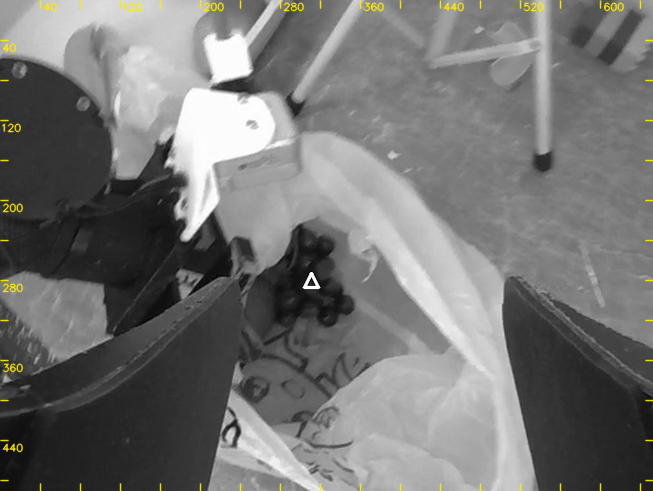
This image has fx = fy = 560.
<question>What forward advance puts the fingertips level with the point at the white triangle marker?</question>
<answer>18.4 cm.</answer>
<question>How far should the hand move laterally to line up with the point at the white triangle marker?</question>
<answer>It's 5.4 cm left.</answer>
